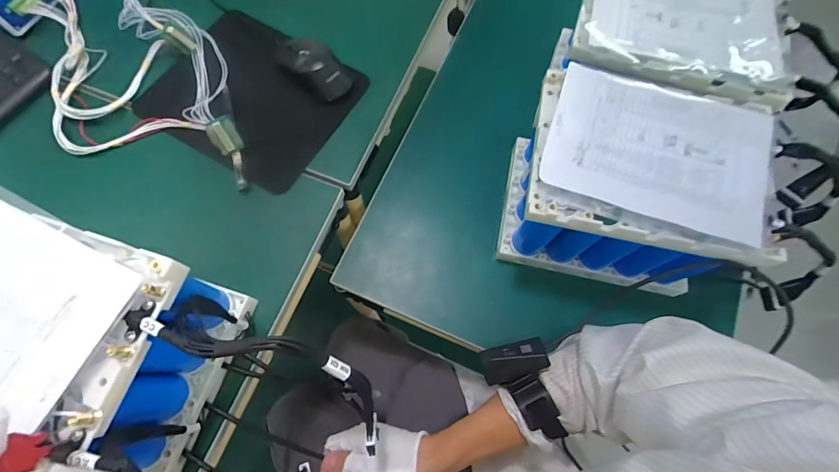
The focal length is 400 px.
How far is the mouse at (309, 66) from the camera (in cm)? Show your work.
Edges: (286, 40), (347, 92)
Physical size ≈ 10.5 cm
Size in the image = sqrt((347 - 286)^2 + (92 - 40)^2) = 80 px
Depth = focal length * physical size / size in the image = 400 * 10.5 / 80 = 52.5 cm
